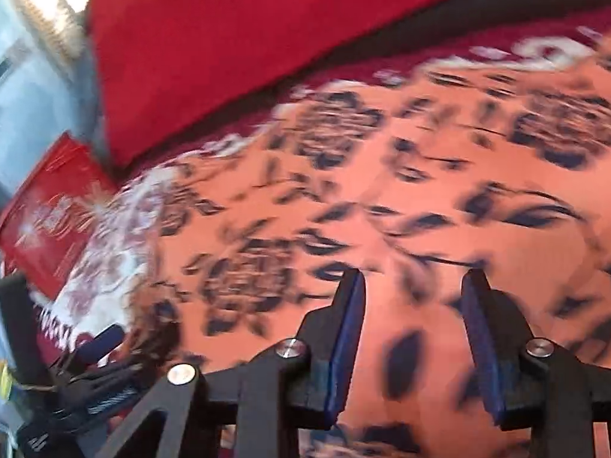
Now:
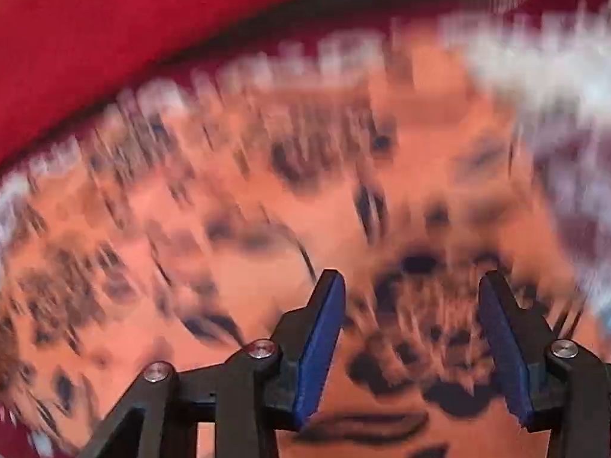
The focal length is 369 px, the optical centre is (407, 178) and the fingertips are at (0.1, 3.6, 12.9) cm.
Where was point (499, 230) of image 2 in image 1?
out of view
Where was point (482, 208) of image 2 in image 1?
out of view
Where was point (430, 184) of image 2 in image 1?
out of view
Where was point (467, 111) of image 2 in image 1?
out of view
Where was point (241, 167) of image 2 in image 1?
[482, 144]
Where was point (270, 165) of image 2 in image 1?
[517, 141]
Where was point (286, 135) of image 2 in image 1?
[524, 113]
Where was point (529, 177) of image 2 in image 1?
out of view
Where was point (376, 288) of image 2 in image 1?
out of view
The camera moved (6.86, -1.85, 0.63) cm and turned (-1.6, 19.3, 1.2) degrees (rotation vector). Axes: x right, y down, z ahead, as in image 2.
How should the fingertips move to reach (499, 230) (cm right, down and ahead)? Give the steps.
In image 1: out of view, so can't triangulate
Depth ≈ 14.2 cm
Right of the camera ≈ 3.7 cm
Down from the camera ≈ 2.0 cm
Offset = (right, down, depth) - fingertips = (3.7, 2.0, 14.2) - (0.1, 3.6, 12.9) = (3.6, -1.6, 1.3) cm
Between the fingers? no
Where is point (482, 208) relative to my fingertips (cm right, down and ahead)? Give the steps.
In image 1: out of view, so can't triangulate
Depth ≈ 15.0 cm
Right of the camera = (x - centre x) × depth / focal length = (482 - 407) × 15.0 / 369 = 3.0 cm
Down from the camera = (y - centre y) × depth / focal length = (208 - 178) × 15.0 / 369 = 1.2 cm
Offset = (right, down, depth) - fingertips = (3.0, 1.2, 15.0) - (0.1, 3.6, 12.9) = (2.9, -2.4, 2.1) cm
Between the fingers? no
